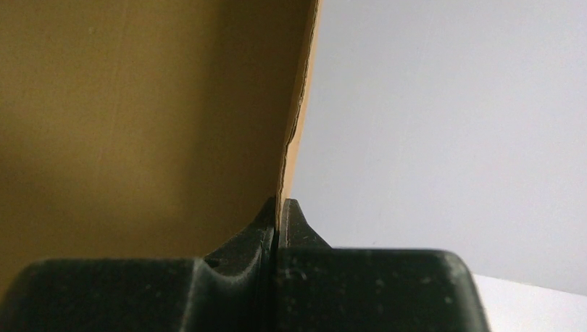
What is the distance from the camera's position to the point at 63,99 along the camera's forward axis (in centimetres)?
16.2

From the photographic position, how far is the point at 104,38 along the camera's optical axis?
160mm

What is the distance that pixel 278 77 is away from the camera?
0.501ft

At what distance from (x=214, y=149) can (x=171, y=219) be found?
4.2 cm

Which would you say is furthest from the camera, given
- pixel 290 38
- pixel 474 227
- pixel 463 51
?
pixel 474 227

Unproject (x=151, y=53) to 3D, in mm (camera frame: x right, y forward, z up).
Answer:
(-72, 158, 57)

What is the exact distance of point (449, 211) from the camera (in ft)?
2.273

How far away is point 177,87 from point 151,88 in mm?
14

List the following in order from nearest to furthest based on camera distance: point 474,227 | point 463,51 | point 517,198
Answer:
point 463,51 → point 517,198 → point 474,227

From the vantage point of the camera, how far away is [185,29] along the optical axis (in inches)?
6.15

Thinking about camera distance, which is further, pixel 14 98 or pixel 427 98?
pixel 427 98

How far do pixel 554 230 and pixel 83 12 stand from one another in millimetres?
862

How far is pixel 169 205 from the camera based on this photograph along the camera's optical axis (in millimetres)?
159

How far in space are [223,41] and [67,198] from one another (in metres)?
0.115

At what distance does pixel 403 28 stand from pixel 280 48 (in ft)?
1.480

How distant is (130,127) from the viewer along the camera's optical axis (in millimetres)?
160

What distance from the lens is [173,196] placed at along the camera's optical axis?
159mm

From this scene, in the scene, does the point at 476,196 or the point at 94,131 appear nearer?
the point at 94,131

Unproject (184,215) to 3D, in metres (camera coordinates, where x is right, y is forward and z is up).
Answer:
(-0.055, 0.159, -0.025)

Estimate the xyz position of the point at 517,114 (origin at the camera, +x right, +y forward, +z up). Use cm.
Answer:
(40.0, 55.4, 9.3)

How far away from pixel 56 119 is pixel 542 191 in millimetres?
777

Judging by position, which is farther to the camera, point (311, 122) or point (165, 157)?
point (311, 122)

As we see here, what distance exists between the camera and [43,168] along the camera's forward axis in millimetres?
163
